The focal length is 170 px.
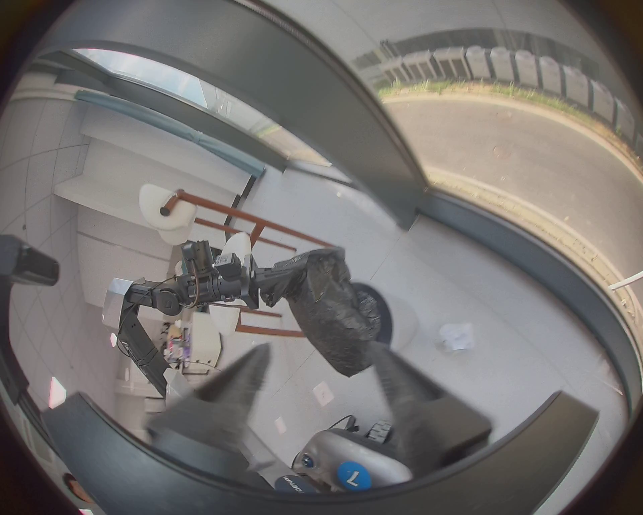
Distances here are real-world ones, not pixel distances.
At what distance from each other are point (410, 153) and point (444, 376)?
0.619 meters

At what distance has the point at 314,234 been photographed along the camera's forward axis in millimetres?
956

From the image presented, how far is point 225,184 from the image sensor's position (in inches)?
85.57

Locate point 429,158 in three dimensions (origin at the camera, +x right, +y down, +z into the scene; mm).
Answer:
(291, -260, 373)

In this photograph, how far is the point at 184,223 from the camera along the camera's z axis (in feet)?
1.186

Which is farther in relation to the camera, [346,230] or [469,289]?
[346,230]

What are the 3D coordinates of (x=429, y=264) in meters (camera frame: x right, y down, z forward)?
(0.343, 0.022, 0.488)

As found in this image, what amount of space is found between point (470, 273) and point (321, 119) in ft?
1.723

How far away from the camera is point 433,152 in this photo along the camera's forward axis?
13.34 inches

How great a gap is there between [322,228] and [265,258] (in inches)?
25.57

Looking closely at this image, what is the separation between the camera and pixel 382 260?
61.9 centimetres

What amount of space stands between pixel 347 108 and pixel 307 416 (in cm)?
112.7

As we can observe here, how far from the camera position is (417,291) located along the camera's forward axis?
1.630ft

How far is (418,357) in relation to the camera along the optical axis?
0.439 m

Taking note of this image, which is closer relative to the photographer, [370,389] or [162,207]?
[162,207]

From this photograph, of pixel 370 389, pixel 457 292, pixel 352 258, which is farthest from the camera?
pixel 352 258

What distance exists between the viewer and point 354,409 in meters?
0.523

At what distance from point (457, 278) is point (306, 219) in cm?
84.9

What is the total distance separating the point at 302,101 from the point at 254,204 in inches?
77.31

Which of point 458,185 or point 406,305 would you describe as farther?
point 406,305

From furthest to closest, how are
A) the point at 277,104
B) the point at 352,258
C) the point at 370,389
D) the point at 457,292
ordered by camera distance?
1. the point at 352,258
2. the point at 370,389
3. the point at 457,292
4. the point at 277,104

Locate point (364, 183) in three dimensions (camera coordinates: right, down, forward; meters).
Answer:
(0.106, -0.175, 0.385)

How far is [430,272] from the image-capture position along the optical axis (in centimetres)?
48.0
